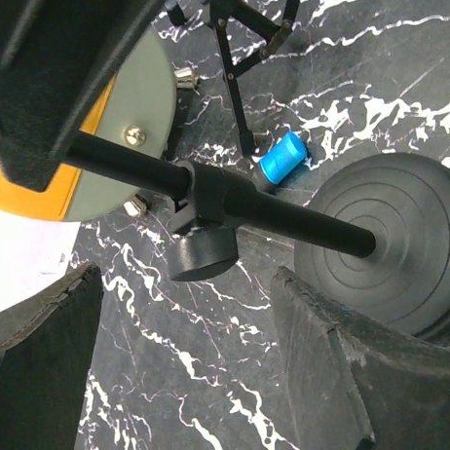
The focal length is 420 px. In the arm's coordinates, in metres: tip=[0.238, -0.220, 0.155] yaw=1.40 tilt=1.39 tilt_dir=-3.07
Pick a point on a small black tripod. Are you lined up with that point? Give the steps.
Small black tripod: at (232, 4)
Going straight down, the gripper lands at: (185, 270)
Offset right in the image ≈ -0.043 m (measured in the arm's xy plane; from this camera angle, the point appears right of the landing spot)
Offset up in the image ≈ 0.224 m
Image right, in the arm's axes = (cos(yaw), sin(yaw)) = (cos(1.40), sin(1.40)) = (0.170, 0.985)
Image up, in the arm's axes = (-sin(yaw), cos(yaw)) = (-0.985, 0.170)
Move = offset right * image right + offset up * image up = -0.043 * (0.170, 0.985) + 0.224 * (-0.985, 0.170) = (-0.228, -0.004) m
New position = tip + move = (0.238, -0.220) + (-0.228, -0.004) = (0.010, -0.224) m
Length of the move = sqrt((-0.228)^2 + (-0.004)^2) = 0.228 m
Lined up (within 0.02 m)? 0.228 >= 0.02, so no
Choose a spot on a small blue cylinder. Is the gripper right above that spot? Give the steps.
Small blue cylinder: at (281, 160)
Going straight down, the gripper lands at: (185, 270)
Offset right in the image ≈ -0.056 m (measured in the arm's xy plane; from this camera angle, the point appears right of the landing spot)
Offset up in the image ≈ 0.119 m
Image right, in the arm's axes = (cos(yaw), sin(yaw)) = (cos(1.40), sin(1.40)) = (0.170, 0.985)
Image up, in the arm's axes = (-sin(yaw), cos(yaw)) = (-0.985, 0.170)
Move = offset right * image right + offset up * image up = -0.056 * (0.170, 0.985) + 0.119 * (-0.985, 0.170) = (-0.127, -0.035) m
New position = tip + move = (0.238, -0.220) + (-0.127, -0.035) = (0.111, -0.255) m
Length of the move = sqrt((-0.127)^2 + (-0.035)^2) = 0.132 m
Lined up (within 0.02 m)? 0.132 >= 0.02, so no
